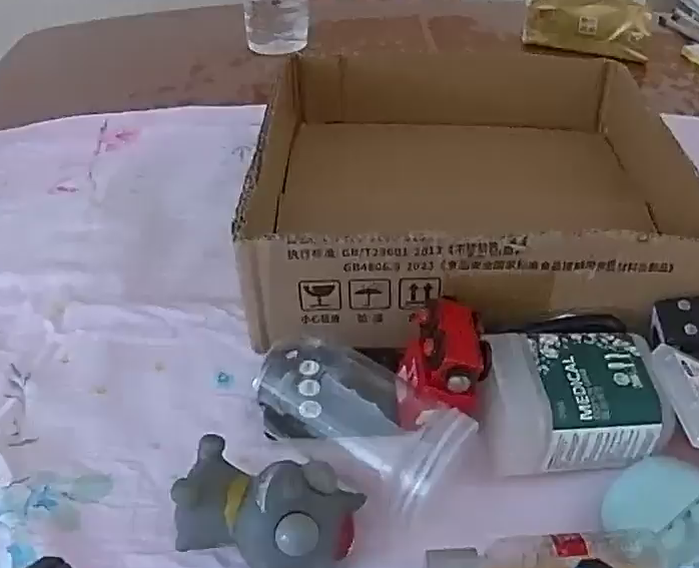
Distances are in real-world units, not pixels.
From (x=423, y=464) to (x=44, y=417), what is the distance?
0.198 metres

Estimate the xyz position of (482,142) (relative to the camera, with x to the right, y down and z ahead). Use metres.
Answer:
(0.097, -0.105, 0.536)

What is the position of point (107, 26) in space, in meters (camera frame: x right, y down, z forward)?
(-0.277, -0.308, 0.807)

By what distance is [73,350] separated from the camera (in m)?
0.390

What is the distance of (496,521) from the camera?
1.009 ft

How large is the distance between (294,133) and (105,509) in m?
0.317

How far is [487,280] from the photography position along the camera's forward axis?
35.1 centimetres

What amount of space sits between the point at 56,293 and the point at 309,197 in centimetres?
16.9

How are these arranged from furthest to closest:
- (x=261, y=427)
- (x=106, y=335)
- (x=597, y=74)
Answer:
1. (x=597, y=74)
2. (x=106, y=335)
3. (x=261, y=427)

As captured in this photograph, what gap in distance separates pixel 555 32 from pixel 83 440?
59.3 cm

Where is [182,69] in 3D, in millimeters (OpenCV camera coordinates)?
(-157, -210, 688)

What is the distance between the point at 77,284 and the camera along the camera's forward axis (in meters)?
0.432

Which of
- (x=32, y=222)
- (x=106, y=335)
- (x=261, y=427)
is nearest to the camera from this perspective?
(x=261, y=427)

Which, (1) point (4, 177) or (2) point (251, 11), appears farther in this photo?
(2) point (251, 11)

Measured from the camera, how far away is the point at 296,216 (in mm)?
456

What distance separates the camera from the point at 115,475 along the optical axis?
0.328 meters

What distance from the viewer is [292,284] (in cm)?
35.4

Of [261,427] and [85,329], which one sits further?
[85,329]

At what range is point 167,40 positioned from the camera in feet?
2.470

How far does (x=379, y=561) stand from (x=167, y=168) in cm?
34.6

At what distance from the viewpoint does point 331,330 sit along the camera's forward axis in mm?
373

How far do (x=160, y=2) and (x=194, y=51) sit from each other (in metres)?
0.807

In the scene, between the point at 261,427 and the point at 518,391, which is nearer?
the point at 518,391
